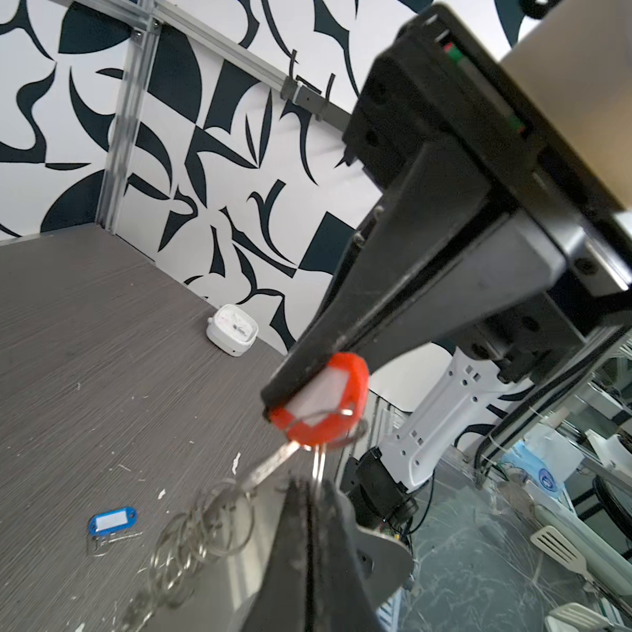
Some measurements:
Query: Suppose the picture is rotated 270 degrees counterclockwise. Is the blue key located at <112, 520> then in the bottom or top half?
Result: top
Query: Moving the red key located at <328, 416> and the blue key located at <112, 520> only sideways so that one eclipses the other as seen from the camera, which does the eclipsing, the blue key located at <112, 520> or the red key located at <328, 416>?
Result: the red key
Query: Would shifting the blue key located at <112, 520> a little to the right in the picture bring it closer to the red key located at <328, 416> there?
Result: yes
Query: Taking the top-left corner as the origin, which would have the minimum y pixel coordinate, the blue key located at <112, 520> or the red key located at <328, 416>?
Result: the red key
